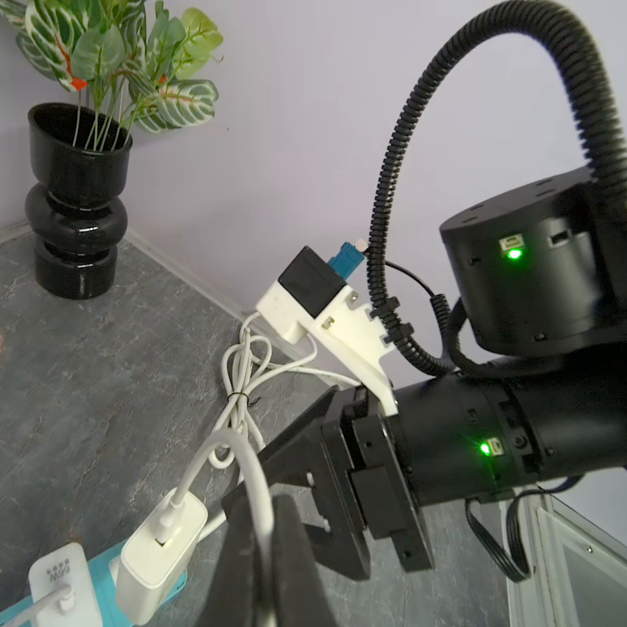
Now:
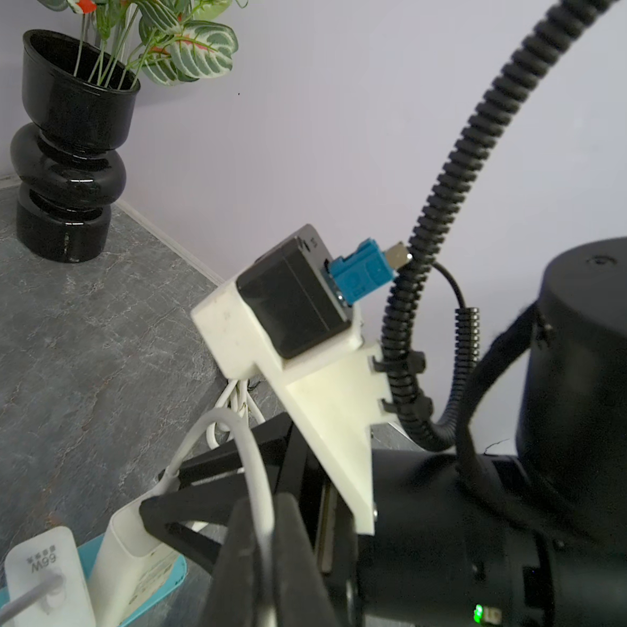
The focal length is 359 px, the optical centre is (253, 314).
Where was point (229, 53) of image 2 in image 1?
[210, 102]
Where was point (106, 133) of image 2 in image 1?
[105, 188]
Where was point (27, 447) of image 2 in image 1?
[50, 472]
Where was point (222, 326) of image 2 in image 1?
moved
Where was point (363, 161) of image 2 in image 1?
[347, 183]
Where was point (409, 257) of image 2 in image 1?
moved
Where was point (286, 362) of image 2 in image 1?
moved
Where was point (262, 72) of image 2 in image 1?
[247, 109]
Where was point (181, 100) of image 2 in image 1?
[176, 138]
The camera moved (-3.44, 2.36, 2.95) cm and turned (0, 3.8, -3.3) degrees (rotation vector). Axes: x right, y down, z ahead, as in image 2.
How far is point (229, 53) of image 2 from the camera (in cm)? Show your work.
Same point in image 1: (210, 102)
Lens distortion: small, but non-square pixels can throw off triangulation
Estimated depth ~ 34.4 cm
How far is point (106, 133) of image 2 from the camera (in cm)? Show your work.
Same point in image 1: (105, 188)
Lens distortion: small, but non-square pixels can throw off triangulation
Estimated depth ~ 31.9 cm
